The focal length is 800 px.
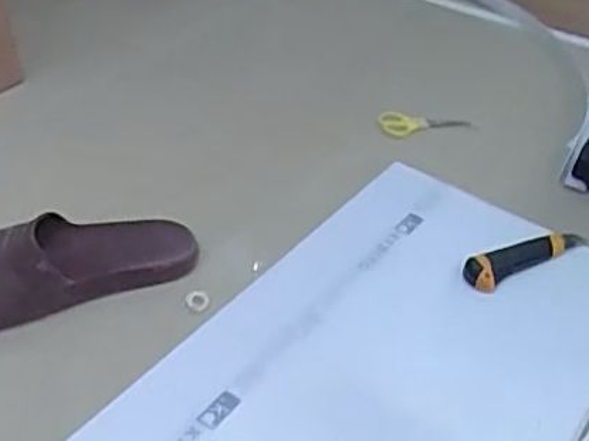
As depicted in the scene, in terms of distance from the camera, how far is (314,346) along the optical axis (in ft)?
2.350

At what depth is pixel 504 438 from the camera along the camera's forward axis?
2.123ft

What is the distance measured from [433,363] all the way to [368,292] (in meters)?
0.105

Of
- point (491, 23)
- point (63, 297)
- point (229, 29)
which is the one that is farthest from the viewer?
point (491, 23)

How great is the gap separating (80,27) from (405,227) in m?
0.618

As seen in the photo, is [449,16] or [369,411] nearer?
[369,411]

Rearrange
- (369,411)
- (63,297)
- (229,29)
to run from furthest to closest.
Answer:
1. (229,29)
2. (63,297)
3. (369,411)

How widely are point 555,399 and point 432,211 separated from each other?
268 millimetres

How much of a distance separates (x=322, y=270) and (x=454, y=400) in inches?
7.61

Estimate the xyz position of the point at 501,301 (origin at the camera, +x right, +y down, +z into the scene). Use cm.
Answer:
(20.5, 8.0, 77.4)

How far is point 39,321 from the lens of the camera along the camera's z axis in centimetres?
73.5

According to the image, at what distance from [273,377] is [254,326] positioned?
62 mm

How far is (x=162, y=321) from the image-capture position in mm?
744

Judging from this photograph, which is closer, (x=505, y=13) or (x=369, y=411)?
(x=369, y=411)

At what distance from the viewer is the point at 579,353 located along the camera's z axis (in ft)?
2.373

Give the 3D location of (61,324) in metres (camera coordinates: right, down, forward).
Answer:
(-0.207, 0.093, 0.737)

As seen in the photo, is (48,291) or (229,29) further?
(229,29)

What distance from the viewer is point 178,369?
2.261 ft

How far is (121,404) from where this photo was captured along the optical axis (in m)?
0.655

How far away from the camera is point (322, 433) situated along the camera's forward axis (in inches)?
25.53

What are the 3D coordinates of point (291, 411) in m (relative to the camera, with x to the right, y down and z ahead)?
(-0.002, 0.159, 0.663)

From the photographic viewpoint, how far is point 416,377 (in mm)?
693

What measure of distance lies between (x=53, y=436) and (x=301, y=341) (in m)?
0.218
